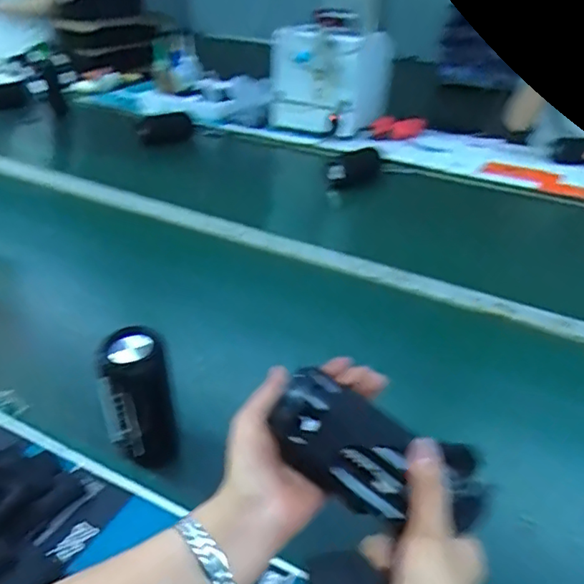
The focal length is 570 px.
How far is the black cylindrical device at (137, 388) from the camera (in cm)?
56.3
